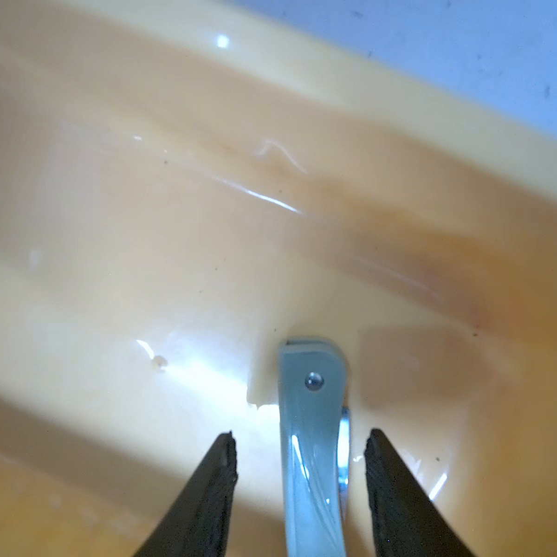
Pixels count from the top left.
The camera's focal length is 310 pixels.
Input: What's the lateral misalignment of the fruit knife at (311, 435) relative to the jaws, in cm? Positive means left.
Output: -0.4
